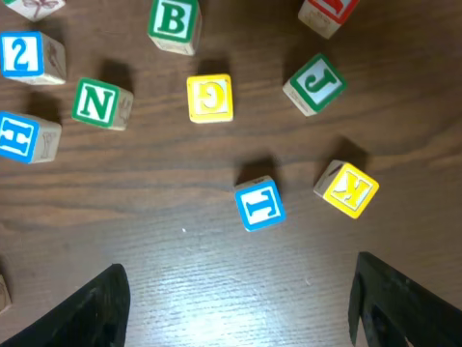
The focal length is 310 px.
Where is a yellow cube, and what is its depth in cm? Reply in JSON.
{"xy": [209, 87], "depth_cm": 21.4}
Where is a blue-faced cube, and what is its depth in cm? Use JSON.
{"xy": [257, 193], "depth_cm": 22.0}
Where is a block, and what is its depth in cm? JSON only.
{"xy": [346, 187], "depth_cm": 22.0}
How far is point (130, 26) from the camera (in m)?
0.240
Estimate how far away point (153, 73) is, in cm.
24.3
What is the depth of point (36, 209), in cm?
25.3
